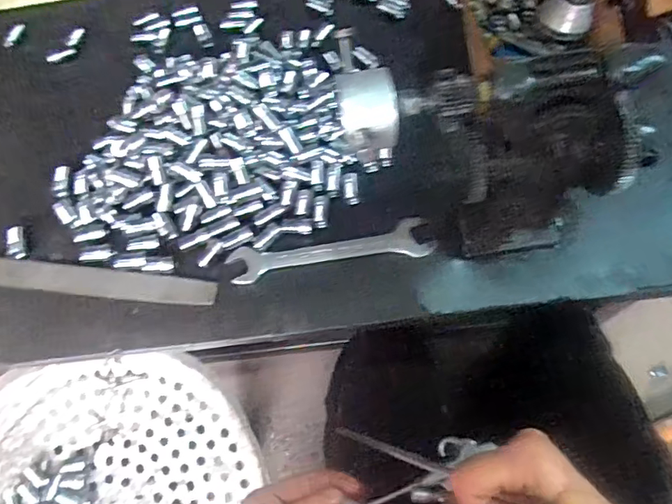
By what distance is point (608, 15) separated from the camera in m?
0.475

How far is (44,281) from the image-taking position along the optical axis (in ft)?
1.402

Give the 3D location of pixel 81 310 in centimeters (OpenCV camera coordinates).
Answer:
(-22.3, 5.1, 42.6)

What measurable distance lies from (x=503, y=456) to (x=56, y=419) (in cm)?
54.7

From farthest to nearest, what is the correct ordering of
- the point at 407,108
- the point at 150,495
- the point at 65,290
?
1. the point at 150,495
2. the point at 65,290
3. the point at 407,108

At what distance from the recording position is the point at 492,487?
0.258 m

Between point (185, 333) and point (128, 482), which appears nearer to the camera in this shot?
point (185, 333)

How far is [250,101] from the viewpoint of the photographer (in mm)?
439

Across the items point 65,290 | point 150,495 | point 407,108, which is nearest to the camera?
point 407,108

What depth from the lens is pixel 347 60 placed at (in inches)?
20.26

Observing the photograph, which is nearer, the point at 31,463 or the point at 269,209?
the point at 269,209

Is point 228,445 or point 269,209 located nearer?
point 269,209

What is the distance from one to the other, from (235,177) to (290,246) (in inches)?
3.21

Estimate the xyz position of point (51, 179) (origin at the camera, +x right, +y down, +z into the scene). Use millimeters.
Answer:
(-277, -71, 475)

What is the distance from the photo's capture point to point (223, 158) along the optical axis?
44.9 centimetres

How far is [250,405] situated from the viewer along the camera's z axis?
93.2cm

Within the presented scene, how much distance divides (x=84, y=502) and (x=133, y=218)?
35.2 centimetres

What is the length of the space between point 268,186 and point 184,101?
0.355 ft

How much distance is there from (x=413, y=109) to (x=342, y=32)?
289 millimetres

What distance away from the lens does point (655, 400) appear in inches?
36.65

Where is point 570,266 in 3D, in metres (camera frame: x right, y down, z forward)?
(0.206, 0.013, 0.432)

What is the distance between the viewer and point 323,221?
436mm

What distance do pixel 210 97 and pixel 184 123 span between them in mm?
34
